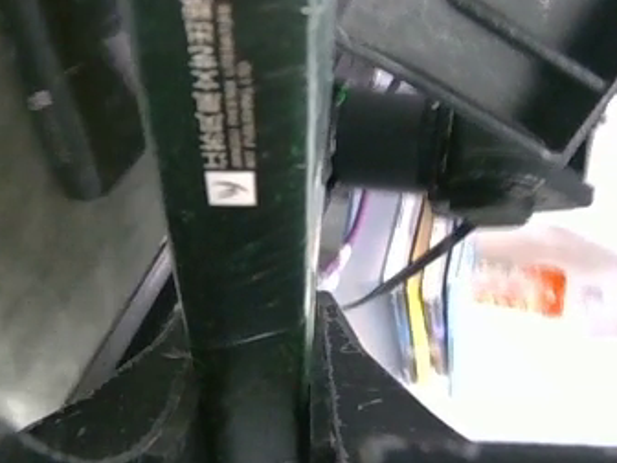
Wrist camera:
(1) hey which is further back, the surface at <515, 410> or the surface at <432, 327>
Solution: the surface at <515, 410>
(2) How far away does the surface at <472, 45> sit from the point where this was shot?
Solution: 17.6 centimeters
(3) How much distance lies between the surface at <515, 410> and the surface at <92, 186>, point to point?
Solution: 82.3 centimeters
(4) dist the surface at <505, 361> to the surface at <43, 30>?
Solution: 84.8 centimeters
